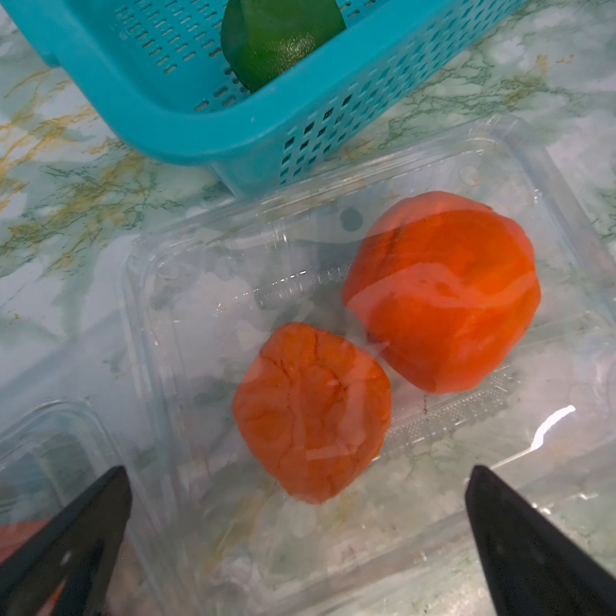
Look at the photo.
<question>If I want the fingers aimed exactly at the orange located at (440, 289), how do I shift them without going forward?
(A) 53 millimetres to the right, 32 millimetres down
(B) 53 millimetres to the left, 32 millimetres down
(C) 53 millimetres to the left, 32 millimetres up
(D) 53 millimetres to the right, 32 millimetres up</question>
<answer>D</answer>
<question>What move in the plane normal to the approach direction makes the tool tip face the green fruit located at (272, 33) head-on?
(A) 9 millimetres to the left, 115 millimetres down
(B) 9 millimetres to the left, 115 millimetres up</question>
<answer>B</answer>
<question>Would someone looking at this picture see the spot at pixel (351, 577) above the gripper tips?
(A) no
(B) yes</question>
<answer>A</answer>
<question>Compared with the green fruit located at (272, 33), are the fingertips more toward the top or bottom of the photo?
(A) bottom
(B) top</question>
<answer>A</answer>
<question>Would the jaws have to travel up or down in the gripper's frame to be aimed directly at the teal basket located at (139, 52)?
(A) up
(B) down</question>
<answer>A</answer>
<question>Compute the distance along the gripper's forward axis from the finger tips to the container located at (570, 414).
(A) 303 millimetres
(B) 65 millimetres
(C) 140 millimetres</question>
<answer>B</answer>
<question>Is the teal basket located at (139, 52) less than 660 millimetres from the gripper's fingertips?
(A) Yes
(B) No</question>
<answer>A</answer>
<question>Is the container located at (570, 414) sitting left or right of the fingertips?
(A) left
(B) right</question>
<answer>B</answer>
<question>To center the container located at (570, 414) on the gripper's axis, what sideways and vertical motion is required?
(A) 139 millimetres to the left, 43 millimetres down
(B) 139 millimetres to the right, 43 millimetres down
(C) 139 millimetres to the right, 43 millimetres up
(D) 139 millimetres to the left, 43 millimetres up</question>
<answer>B</answer>
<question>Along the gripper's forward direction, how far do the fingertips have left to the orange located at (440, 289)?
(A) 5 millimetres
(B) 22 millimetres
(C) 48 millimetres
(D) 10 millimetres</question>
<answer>C</answer>
